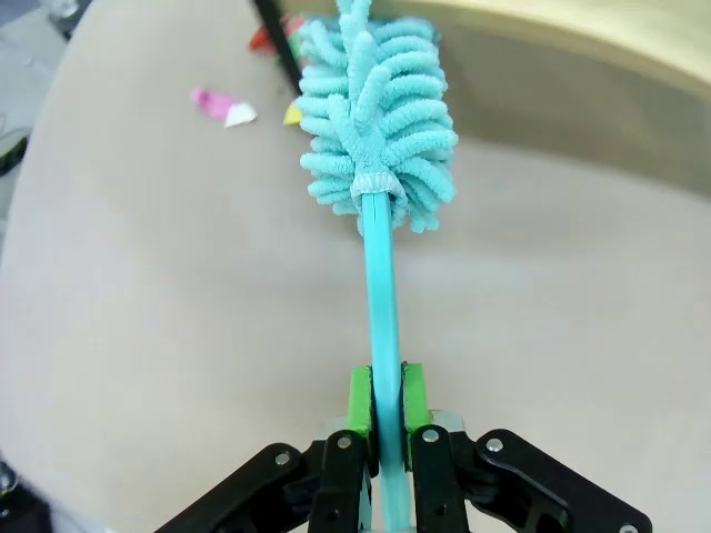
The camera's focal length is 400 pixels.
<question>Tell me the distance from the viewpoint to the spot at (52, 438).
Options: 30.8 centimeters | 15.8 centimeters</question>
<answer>30.8 centimeters</answer>
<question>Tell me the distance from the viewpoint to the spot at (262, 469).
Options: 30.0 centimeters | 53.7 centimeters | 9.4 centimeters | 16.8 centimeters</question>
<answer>9.4 centimeters</answer>
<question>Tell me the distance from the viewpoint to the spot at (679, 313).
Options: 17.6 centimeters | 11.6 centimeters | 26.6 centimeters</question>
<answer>26.6 centimeters</answer>
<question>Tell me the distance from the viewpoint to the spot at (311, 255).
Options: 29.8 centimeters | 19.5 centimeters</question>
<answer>29.8 centimeters</answer>
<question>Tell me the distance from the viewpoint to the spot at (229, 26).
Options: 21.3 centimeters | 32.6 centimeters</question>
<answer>32.6 centimeters</answer>
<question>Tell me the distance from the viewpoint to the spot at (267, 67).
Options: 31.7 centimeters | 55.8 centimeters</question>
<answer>31.7 centimeters</answer>
